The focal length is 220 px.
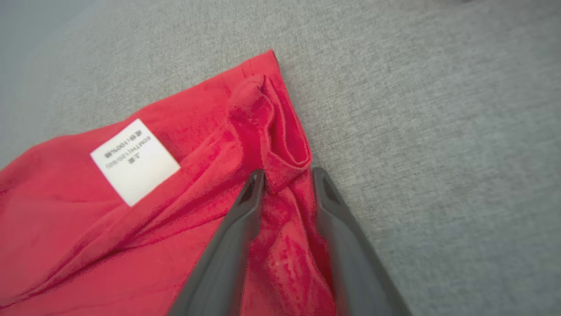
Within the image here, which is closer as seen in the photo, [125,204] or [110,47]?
[125,204]

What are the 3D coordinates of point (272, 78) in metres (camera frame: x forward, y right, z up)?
(0.108, -0.003, 0.039)

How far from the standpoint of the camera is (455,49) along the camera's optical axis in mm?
87

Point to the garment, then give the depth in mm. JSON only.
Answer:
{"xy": [88, 219], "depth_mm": 122}

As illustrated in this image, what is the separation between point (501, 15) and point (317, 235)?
0.400 feet

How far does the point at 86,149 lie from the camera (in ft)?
0.44

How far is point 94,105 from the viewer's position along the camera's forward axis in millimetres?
153

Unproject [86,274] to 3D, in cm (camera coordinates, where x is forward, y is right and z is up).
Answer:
(11.5, -10.8, -6.5)

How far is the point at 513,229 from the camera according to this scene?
0.07 metres

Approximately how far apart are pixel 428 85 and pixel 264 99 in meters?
0.07

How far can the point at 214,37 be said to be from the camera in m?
0.13

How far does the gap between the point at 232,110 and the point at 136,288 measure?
0.10 meters

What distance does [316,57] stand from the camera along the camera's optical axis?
0.10 metres

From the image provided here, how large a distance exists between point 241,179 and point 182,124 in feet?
0.16

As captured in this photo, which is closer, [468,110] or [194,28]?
[468,110]

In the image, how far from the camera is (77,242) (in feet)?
0.38

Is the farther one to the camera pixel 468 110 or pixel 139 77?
pixel 139 77

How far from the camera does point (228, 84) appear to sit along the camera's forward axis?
118mm
